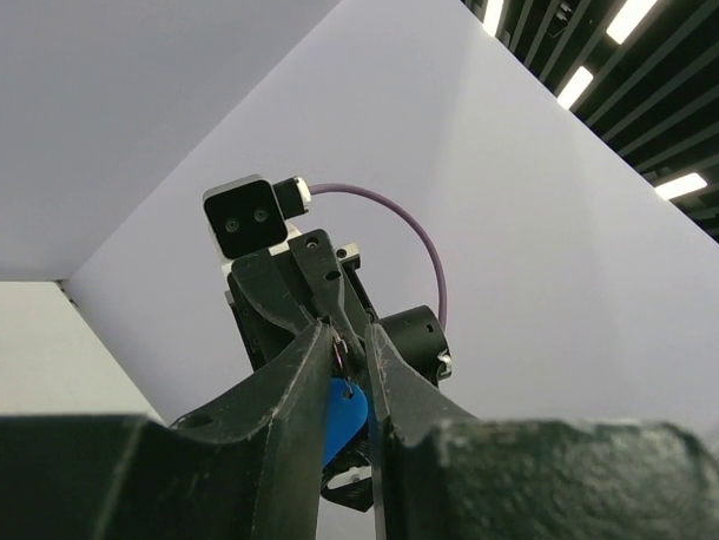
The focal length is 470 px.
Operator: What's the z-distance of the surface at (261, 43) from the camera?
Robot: About 0.835 meters
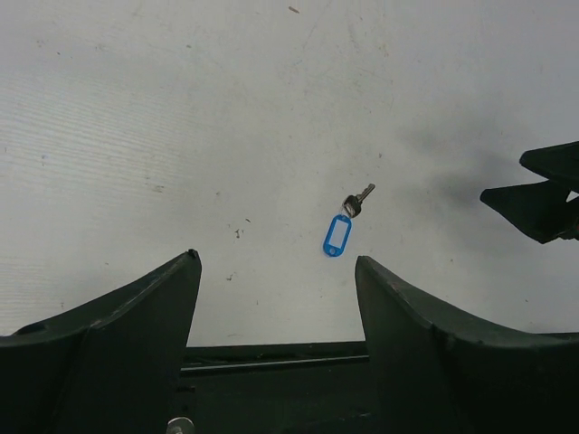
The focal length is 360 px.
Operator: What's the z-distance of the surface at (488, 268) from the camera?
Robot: About 0.534 meters
